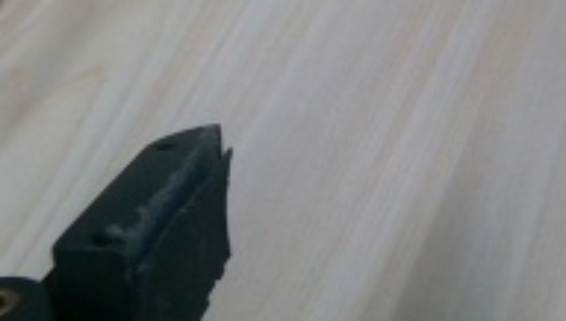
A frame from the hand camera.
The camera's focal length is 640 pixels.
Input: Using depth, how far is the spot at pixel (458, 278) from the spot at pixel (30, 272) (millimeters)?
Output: Best guess: 104 mm.
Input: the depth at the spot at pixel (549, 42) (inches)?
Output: It's about 7.3 in away.
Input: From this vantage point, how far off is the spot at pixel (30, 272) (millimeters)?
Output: It's about 167 mm away.
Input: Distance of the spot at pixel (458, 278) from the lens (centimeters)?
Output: Roughly 15.6 cm from the viewpoint.
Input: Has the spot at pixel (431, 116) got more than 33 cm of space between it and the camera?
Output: No.
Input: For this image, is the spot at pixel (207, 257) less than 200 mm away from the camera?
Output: Yes.
